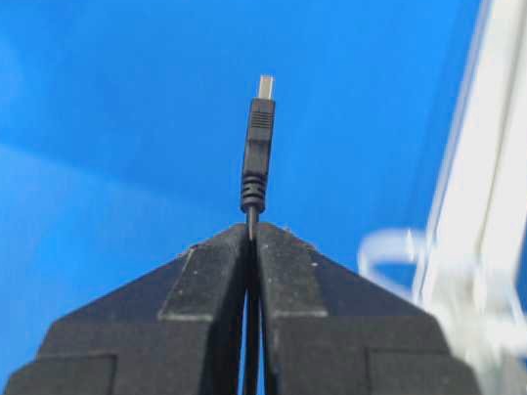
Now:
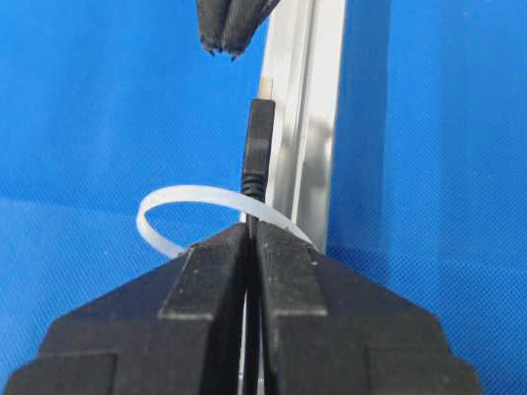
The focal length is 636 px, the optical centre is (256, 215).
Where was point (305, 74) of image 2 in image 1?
[498, 135]
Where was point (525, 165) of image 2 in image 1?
out of view
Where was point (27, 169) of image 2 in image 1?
[216, 180]
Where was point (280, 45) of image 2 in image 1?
[477, 103]
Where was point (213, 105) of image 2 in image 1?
[395, 147]
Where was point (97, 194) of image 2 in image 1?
[278, 214]
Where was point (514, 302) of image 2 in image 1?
out of view
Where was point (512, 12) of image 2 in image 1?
out of view
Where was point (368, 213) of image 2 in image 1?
out of view
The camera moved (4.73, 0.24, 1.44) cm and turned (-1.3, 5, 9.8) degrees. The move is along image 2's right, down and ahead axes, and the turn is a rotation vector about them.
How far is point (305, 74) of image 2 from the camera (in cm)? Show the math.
Match in image 1: (498, 135)
Lens distortion: small
With the camera's turn undone = (498, 135) rotated by (1.3, -5, -9.8) degrees = (420, 88)
Shift in x = 420 - 305 = 115 px
Pixels from centre = 420 - 256 = 164 px
Depth = (focal length * move right - pixels from centre * move ahead) / shift = (636 * 4.73 - 164 * 1.44) / 115 = (3008.28 - 236.16) / 115 = 2772.12 / 115 = 24.1 cm
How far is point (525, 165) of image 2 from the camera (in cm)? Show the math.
Match in image 1: out of view, so can't triangulate
Depth: about 25.3 cm
